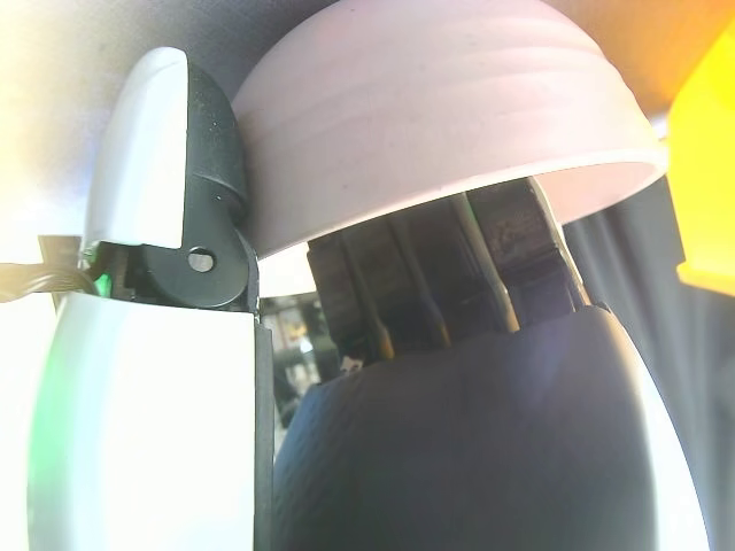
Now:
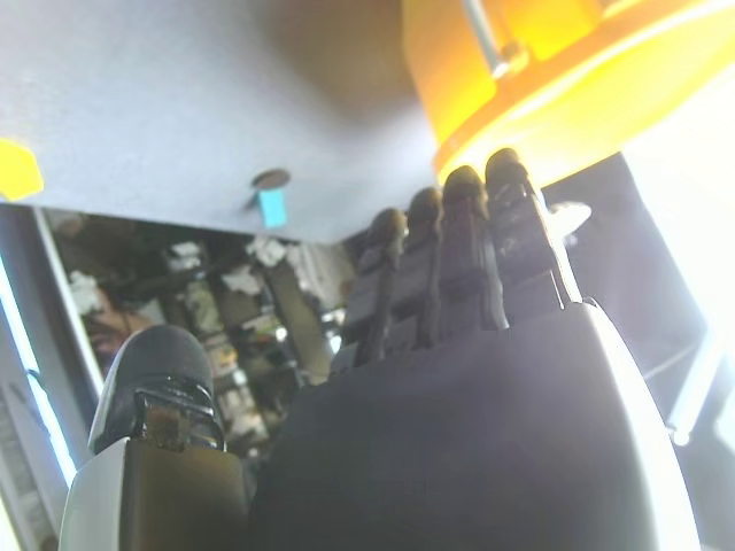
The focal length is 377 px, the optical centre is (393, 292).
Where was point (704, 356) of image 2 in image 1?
out of view
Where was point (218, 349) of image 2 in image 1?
[290, 323]
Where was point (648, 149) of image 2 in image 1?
out of view
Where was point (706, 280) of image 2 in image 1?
out of view
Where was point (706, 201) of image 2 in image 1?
out of view
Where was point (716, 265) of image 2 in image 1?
out of view
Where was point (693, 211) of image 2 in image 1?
out of view
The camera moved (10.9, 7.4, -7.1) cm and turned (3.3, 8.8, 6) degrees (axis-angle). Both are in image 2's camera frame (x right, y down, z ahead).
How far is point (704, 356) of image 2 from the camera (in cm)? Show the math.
Same point in image 1: out of view, so can't triangulate
Estimated depth ~ 58.6 cm
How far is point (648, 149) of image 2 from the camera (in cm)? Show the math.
Same point in image 1: out of view, so can't triangulate
Estimated depth ~ 58.9 cm
